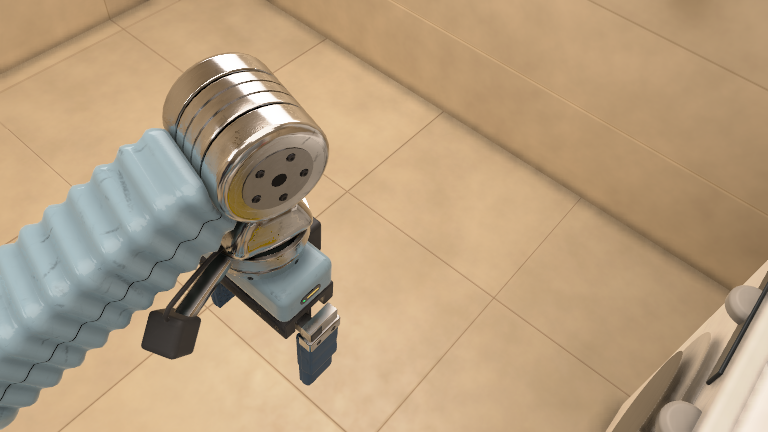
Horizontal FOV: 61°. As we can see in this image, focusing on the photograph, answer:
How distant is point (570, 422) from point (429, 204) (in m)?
0.673

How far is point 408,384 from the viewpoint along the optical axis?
1482mm

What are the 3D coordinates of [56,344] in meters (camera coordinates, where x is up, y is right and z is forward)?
(-0.068, -0.174, 0.344)

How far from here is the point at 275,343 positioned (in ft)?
4.975

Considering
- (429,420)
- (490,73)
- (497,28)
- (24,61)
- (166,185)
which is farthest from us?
(24,61)

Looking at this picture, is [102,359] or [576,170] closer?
[102,359]

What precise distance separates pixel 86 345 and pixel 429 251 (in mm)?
1384

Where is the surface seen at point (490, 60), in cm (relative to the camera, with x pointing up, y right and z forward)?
(42.8, 29.3, 178.4)

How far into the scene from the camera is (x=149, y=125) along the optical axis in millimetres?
1900

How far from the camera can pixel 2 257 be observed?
1.110 feet

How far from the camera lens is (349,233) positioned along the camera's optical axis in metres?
1.723

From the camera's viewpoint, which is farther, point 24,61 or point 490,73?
point 24,61

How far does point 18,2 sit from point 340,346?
1.391m

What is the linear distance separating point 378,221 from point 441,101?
49.2 cm

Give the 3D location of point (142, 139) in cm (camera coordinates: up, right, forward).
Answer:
(4.1, -12.9, 34.6)

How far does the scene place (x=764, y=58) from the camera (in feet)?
4.284

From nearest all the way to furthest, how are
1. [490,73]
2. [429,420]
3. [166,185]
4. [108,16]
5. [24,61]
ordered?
[166,185] < [429,420] < [490,73] < [24,61] < [108,16]

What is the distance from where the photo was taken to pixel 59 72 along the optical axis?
2003 millimetres

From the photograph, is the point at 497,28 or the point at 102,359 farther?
the point at 497,28

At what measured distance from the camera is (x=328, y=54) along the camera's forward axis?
84.88 inches

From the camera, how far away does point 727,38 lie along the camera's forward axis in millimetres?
1330

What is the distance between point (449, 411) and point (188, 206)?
1.231 m

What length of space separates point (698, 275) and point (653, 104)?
0.509m
